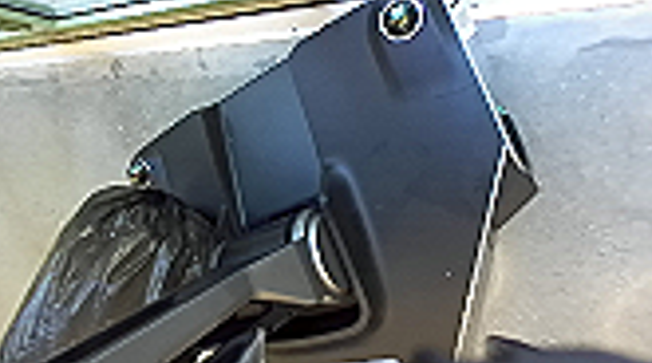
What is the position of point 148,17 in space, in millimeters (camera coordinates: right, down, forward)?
(-499, -461, 1004)

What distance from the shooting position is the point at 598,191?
628 mm

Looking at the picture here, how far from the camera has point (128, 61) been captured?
1.15 m

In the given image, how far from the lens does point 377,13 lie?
47.5cm

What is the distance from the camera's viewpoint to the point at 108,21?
109.2cm

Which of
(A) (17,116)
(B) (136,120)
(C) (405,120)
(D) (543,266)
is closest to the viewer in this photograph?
(C) (405,120)

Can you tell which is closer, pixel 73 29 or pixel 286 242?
pixel 286 242

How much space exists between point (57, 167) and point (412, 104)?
149.7 centimetres

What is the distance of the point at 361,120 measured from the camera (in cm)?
49.3

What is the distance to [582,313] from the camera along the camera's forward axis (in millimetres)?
658

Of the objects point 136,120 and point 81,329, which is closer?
point 81,329

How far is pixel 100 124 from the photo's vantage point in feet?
4.13

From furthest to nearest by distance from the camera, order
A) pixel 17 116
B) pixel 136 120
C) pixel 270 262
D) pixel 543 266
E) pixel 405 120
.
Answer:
pixel 17 116, pixel 136 120, pixel 543 266, pixel 405 120, pixel 270 262

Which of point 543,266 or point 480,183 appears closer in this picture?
point 480,183

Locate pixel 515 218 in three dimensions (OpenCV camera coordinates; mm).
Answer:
(363, 72, 682)

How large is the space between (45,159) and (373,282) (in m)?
1.54

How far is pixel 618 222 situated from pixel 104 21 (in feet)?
4.60

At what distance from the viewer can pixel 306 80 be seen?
532 mm

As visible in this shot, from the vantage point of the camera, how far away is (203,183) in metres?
0.67

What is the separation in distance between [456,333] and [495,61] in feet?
1.63

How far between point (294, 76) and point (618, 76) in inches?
21.36

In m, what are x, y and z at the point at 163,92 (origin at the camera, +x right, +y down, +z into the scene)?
(-0.501, -0.276, 1.107)

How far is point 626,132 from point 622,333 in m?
0.36
